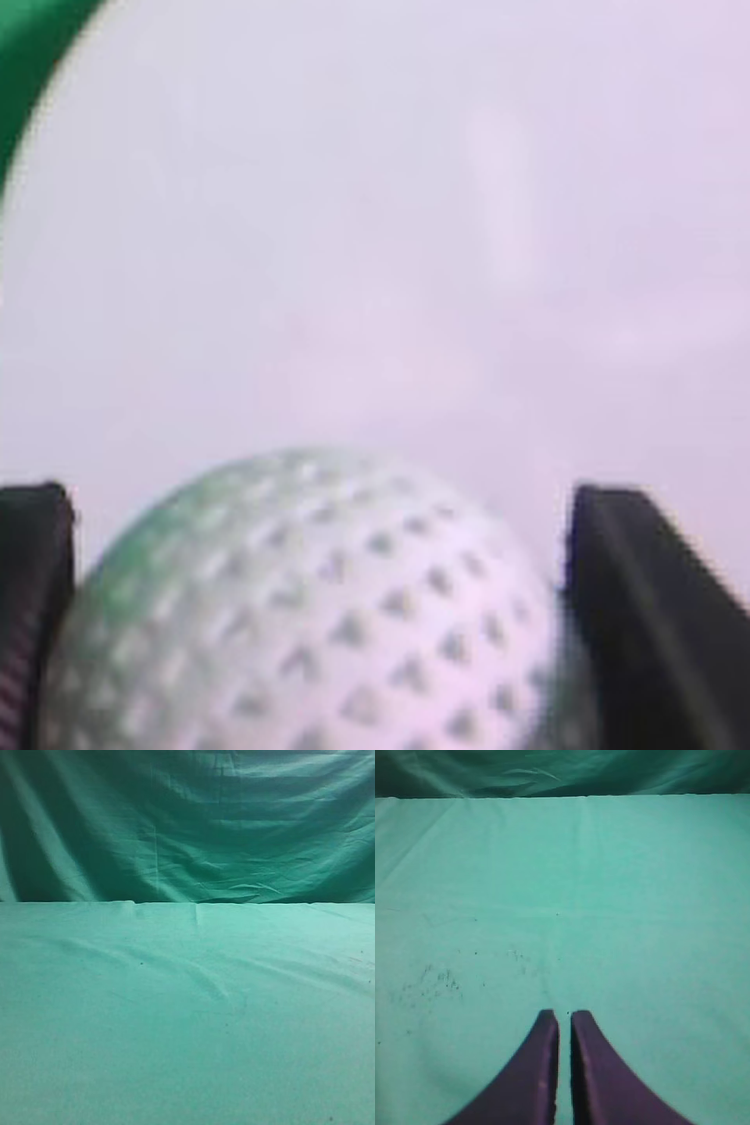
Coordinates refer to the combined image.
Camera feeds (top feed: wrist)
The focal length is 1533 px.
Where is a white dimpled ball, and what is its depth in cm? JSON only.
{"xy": [323, 723], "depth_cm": 9.2}
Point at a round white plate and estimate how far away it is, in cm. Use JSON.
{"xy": [554, 136], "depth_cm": 17.0}
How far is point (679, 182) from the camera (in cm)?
17.1
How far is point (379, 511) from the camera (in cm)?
10.2
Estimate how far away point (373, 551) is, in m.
0.10
